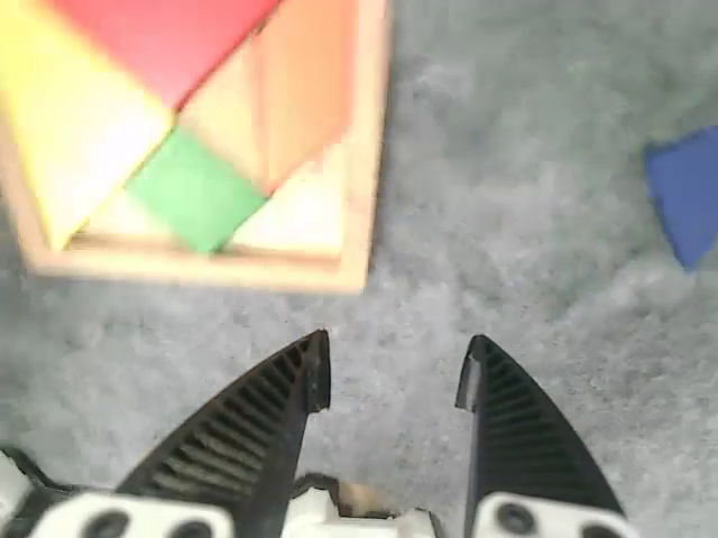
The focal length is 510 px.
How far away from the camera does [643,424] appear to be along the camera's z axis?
0.773 feet

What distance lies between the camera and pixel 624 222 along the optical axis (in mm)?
179

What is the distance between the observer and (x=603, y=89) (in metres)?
0.15

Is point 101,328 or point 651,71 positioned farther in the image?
point 101,328

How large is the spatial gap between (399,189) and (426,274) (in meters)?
0.04

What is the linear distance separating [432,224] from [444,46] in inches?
2.35

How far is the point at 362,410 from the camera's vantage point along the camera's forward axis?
23.8 centimetres

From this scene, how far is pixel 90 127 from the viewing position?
6.14 inches

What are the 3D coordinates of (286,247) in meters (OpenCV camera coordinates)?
(-0.025, -0.006, 0.187)

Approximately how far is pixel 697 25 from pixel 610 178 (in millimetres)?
49

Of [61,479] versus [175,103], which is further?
[61,479]

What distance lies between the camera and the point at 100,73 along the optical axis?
0.15 metres

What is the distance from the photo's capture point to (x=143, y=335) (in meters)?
0.22

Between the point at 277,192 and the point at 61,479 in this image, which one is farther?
the point at 61,479

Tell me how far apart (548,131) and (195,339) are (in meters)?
0.16

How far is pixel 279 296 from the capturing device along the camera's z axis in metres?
0.20

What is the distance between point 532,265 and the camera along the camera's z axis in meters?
0.19

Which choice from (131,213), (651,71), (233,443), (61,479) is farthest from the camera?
(61,479)

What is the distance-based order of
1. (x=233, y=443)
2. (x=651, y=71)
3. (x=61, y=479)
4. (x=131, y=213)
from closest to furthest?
(x=233, y=443) → (x=651, y=71) → (x=131, y=213) → (x=61, y=479)

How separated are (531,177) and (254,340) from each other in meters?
0.13

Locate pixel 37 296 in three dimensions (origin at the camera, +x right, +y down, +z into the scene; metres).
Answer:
(-0.128, 0.013, 0.207)

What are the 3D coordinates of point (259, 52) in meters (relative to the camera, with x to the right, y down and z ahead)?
(-0.027, -0.061, 0.147)

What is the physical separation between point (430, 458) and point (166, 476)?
7.79 inches
